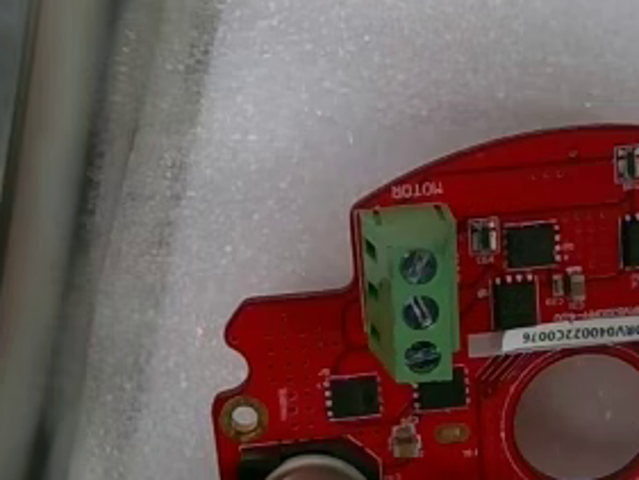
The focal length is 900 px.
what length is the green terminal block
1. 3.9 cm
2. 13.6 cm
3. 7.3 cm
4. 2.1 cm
4.

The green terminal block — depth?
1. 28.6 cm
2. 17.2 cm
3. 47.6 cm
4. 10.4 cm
4.

